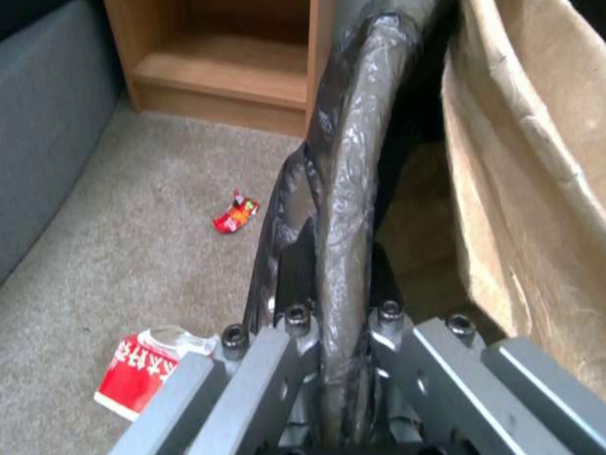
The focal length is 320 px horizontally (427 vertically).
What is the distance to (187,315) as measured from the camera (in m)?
0.435

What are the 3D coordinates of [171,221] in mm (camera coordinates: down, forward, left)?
(-7, 521, 214)

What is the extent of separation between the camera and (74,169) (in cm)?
54.4

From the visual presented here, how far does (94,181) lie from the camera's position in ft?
1.827

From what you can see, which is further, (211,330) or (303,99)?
(303,99)

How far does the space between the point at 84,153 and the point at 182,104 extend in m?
0.210

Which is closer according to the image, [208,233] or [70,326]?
[70,326]

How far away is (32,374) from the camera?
0.374m

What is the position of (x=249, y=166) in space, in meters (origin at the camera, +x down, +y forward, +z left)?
(-0.087, 0.614, 0.100)

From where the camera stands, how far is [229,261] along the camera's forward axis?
0.486 metres

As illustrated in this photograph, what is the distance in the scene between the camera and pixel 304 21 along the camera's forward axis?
848 millimetres

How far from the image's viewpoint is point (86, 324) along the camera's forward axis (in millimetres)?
413

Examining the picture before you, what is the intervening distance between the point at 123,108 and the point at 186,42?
0.610ft

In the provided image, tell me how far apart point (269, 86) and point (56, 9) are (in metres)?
0.367

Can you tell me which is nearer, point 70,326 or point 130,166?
point 70,326

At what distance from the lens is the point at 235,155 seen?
2.064 ft

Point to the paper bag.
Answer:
(541, 185)

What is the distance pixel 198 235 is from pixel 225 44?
422mm
